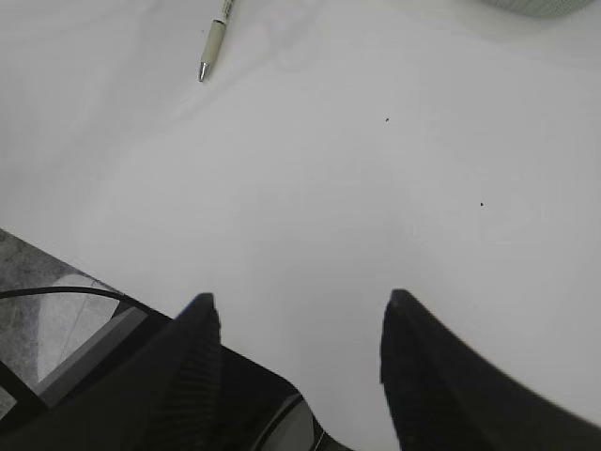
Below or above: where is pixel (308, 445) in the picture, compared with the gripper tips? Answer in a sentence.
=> Pixel (308, 445) appears below the gripper tips in the picture.
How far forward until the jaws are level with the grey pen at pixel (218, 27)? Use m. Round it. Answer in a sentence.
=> The fingertips would draw even with the grey pen at pixel (218, 27) after a forward move of 0.35 m.
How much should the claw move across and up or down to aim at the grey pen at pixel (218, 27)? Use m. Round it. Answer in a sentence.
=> Pointing the fingers straight at the grey pen at pixel (218, 27) calls for a shift of 0.06 m left and 0.05 m up.
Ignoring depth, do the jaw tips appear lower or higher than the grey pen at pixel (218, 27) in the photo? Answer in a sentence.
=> The jaw tips are lower in the photo.
